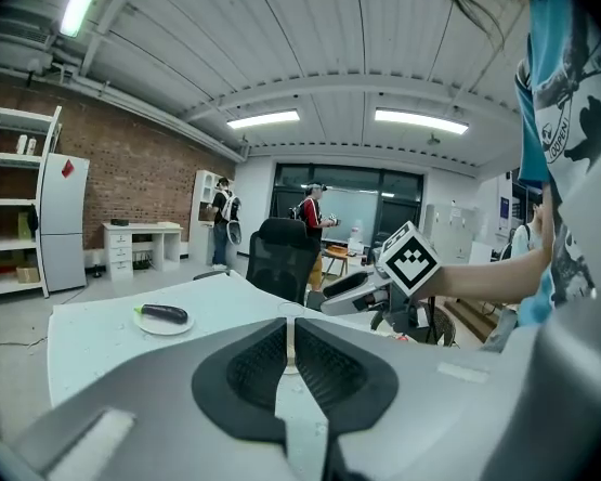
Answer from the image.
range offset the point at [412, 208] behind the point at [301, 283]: 7.3 feet.
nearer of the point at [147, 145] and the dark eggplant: The dark eggplant.
